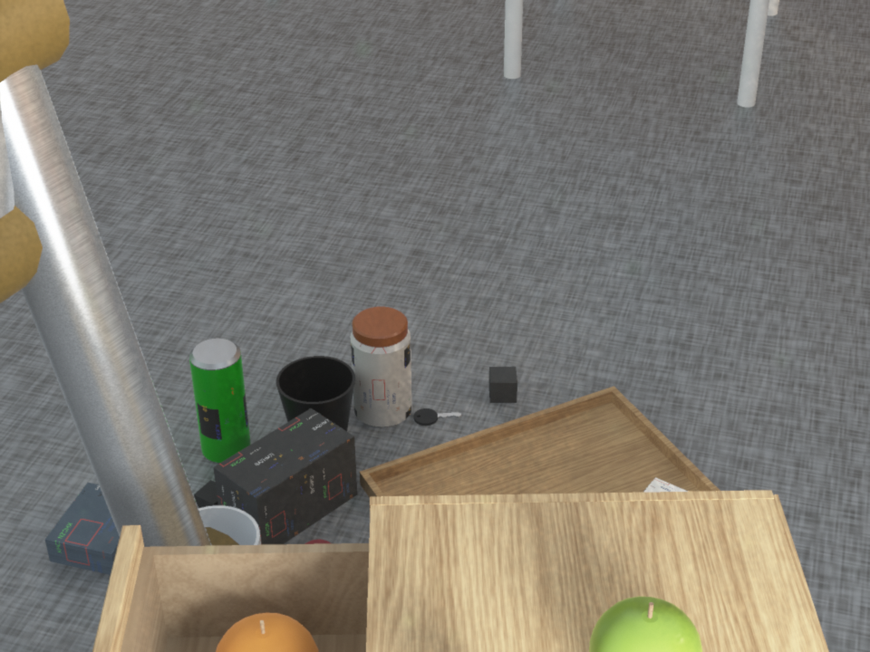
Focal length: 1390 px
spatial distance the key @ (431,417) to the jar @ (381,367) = 0.10 m
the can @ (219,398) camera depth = 1.44 m
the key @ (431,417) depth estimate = 1.55 m
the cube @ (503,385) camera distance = 1.56 m
